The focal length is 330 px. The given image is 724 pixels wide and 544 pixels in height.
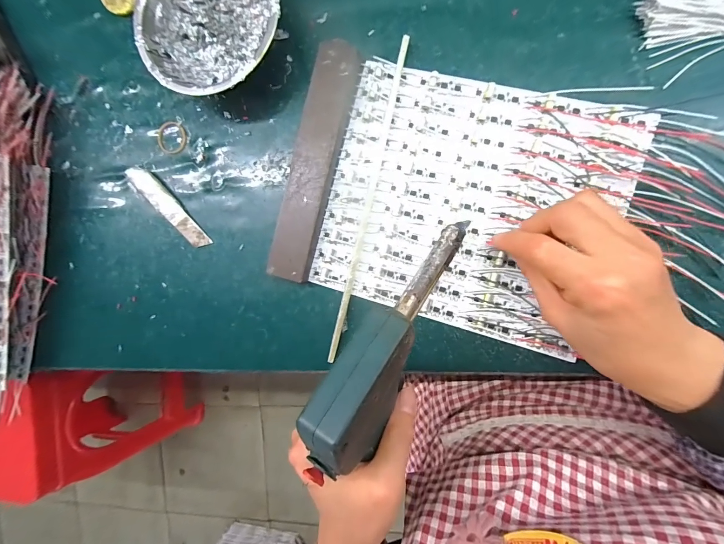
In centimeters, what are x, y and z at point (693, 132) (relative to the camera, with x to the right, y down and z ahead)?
(24.5, -10.3, 24.1)

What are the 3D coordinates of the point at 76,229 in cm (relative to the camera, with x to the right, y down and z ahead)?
(-29.7, -4.4, 33.9)

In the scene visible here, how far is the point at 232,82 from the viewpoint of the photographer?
261 millimetres

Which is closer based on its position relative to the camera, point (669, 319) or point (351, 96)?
point (669, 319)

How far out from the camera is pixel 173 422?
3.747ft

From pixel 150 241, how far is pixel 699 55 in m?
0.483

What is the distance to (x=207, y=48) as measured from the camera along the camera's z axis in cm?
29.6

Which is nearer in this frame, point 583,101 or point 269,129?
point 583,101

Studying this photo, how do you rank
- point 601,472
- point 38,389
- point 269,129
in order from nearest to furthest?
point 601,472 < point 269,129 < point 38,389

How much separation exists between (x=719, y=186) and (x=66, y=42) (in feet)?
1.929

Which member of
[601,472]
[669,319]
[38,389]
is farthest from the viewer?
[38,389]

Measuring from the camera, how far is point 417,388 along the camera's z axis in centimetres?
41.3

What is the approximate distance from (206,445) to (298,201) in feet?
4.442

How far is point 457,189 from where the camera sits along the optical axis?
0.887 ft

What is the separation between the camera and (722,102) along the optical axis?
23.8cm

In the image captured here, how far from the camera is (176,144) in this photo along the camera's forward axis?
0.311 metres

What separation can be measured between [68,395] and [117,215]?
70.0 cm

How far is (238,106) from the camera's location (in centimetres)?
30.0

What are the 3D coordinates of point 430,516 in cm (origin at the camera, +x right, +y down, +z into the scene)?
(5.0, 17.8, 23.7)

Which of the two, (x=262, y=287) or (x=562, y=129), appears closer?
(x=562, y=129)

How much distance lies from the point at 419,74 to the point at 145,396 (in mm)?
1184

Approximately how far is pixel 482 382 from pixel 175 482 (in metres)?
1.422

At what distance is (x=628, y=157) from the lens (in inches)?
9.72
